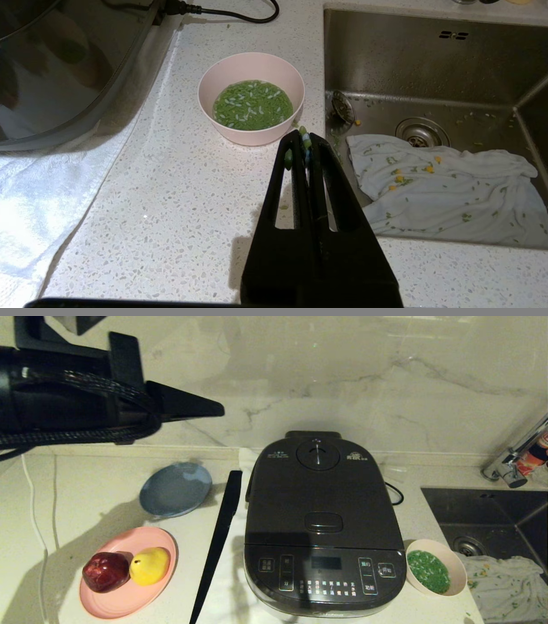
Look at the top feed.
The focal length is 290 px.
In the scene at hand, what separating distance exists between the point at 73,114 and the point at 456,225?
590mm

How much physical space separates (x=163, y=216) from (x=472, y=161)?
57.9cm

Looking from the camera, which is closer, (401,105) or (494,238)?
(494,238)

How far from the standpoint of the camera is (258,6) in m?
0.486

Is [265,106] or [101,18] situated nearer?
[101,18]

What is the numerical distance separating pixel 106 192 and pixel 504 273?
401 millimetres

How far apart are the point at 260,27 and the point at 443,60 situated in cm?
37.8

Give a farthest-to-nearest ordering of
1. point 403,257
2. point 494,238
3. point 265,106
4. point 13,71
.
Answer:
1. point 494,238
2. point 265,106
3. point 403,257
4. point 13,71

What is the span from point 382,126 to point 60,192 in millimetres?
567

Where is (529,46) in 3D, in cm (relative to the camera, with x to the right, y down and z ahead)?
(47.9, -20.3, 54.2)

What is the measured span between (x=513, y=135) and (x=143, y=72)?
0.736 metres

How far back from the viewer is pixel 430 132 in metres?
0.624

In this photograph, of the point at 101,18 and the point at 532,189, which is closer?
the point at 101,18

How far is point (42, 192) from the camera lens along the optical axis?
306 mm

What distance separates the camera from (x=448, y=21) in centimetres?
51.5

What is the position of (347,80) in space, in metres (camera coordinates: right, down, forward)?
(0.160, -0.161, 0.639)

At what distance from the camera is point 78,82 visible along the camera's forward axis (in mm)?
257

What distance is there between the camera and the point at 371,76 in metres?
0.622

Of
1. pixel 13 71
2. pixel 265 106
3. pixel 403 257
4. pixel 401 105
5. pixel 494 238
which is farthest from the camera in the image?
pixel 401 105

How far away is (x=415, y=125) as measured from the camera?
2.072 feet

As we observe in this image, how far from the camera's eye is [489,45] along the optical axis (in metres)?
0.546

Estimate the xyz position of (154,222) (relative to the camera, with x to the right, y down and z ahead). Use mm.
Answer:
(-121, 69, 298)

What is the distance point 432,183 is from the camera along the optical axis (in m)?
0.549
